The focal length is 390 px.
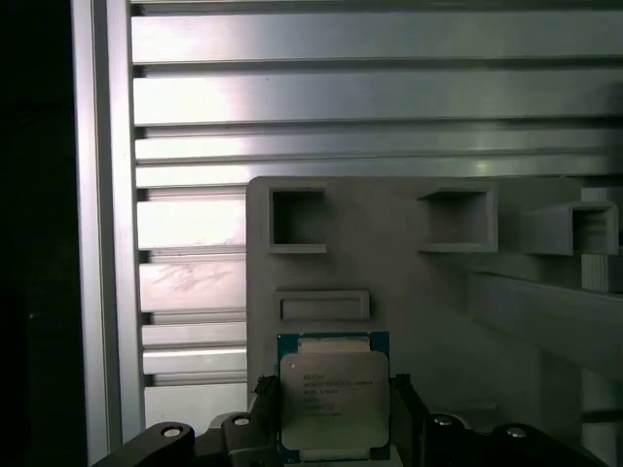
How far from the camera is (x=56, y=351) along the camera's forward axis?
1053 millimetres

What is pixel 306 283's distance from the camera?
243 mm

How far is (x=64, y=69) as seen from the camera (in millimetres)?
1026

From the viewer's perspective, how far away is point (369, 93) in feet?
0.818

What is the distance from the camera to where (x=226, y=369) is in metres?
0.247

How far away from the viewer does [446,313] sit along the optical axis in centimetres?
24.5

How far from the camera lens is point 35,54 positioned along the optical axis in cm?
102.6

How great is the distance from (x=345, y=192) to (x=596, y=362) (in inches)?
6.01

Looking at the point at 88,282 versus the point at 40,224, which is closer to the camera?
the point at 88,282

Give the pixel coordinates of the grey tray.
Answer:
(409,293)

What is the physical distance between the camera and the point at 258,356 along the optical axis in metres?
0.241

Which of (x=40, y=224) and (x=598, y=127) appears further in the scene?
(x=40, y=224)

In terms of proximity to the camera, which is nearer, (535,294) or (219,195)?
(535,294)

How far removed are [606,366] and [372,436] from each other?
3.44 inches

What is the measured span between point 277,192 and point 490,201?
11.5 cm

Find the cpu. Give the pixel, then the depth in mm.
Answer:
[333, 401], 150 mm

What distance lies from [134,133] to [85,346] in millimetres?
140

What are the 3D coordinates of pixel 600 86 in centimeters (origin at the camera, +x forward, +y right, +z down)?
(25.5, 19.3, -10.2)

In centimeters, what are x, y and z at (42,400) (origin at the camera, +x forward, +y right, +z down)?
(105.6, -74.2, 44.8)
